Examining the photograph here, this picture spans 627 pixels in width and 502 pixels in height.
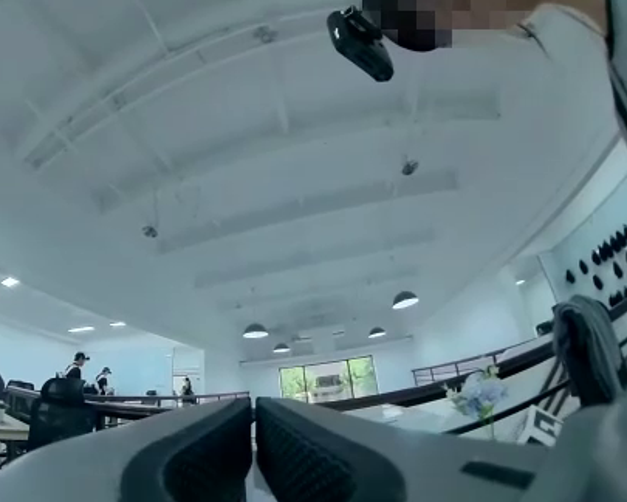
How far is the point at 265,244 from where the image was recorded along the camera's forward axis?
4.124 metres

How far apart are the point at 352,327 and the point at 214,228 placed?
475.5 centimetres

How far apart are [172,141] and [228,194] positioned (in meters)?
1.077

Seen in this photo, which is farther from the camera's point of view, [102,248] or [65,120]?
[102,248]

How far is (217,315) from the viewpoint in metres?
5.374

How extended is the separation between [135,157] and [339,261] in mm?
3916

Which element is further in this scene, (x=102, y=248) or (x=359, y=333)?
(x=359, y=333)

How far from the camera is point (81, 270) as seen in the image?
2117 mm

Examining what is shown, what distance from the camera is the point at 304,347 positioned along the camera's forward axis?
5933 millimetres

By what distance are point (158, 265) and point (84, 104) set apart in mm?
3029

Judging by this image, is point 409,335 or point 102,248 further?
point 409,335

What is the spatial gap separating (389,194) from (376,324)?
404.1cm

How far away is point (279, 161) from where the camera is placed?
2887 millimetres

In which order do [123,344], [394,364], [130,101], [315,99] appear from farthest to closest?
1. [394,364]
2. [123,344]
3. [315,99]
4. [130,101]

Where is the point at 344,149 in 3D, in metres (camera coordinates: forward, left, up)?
(2.950, -0.424, 1.277)

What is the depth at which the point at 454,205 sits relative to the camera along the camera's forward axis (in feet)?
13.668

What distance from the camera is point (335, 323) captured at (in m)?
6.452

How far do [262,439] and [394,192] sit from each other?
4.036 metres

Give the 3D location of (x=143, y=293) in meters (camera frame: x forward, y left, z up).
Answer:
(3.223, 2.880, -0.695)

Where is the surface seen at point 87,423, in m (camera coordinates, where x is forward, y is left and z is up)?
(0.678, 1.203, -0.971)

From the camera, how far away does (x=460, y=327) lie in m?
5.475

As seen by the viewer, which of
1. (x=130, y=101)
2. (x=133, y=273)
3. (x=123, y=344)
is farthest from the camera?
(x=123, y=344)

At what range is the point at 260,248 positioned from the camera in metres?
4.200
